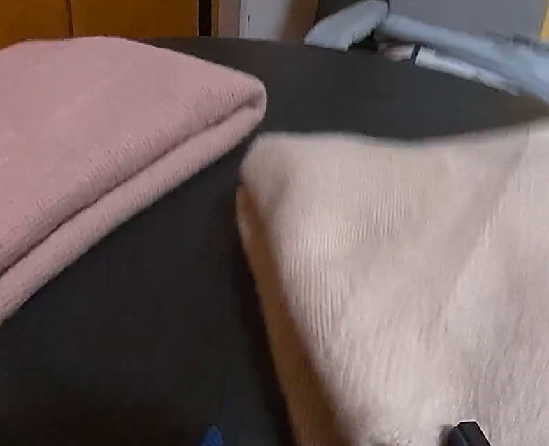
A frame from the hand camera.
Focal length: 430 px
Tell me the distance between the camera and pixel (196, 166). Report lengths in metres.
0.261 m

Could you tell me how far apart pixel (210, 54) and pixel (196, 166) really are? Report lengths in metres.
0.298 m

What's the z-distance of pixel (213, 149) from the camera? Report lengths in metres.
0.269 m

How far into the scene is pixel (29, 91), counting from the camera? Report lengths in metres.
0.270 m

How far into the scene is pixel (526, 444), counting from the camera? Report lengths in metres.
0.087 m

Distance between pixel (526, 444) and pixel (29, 91) please
Report lengths in metres.
0.345 m

